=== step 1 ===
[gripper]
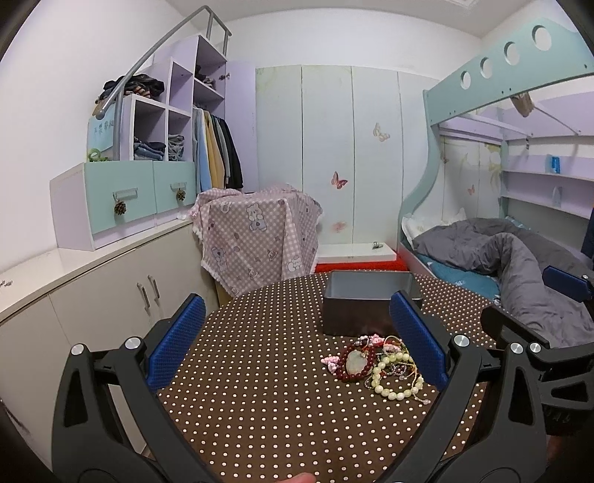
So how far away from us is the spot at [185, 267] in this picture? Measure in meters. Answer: 0.925 m
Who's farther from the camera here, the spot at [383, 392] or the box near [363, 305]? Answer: the box near [363, 305]
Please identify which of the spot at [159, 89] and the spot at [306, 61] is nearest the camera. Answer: the spot at [159, 89]
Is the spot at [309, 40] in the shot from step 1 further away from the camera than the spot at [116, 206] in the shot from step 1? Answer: yep
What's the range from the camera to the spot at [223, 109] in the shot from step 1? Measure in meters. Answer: 1.504 m
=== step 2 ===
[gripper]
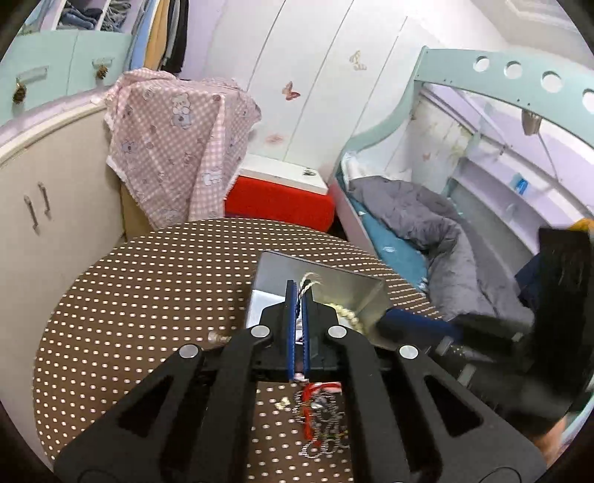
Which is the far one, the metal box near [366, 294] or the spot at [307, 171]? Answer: the spot at [307, 171]
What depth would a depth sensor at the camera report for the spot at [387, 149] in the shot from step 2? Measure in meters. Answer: 1.557 m
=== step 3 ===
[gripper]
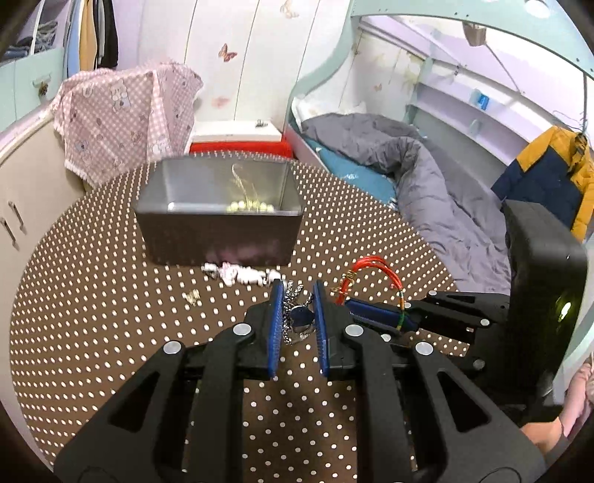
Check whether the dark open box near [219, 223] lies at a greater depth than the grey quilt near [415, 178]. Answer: nope
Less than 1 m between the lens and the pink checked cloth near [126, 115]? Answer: yep
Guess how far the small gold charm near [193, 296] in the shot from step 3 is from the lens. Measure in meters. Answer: 0.175 m
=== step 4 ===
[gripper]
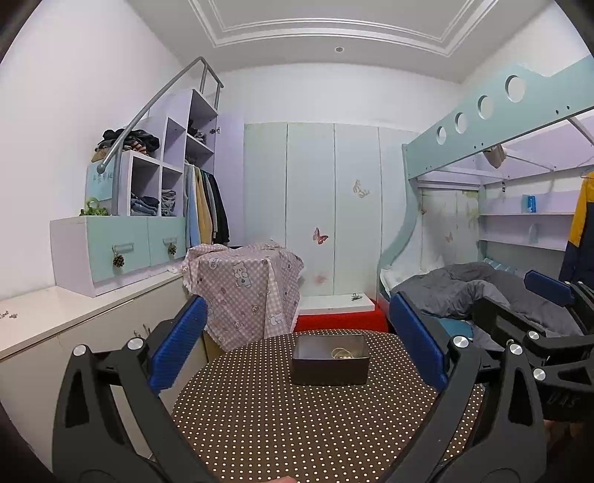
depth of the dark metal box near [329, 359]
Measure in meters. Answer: 0.349 m
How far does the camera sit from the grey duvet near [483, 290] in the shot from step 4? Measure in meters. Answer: 0.815 m
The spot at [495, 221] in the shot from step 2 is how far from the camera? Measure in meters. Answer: 1.257 m
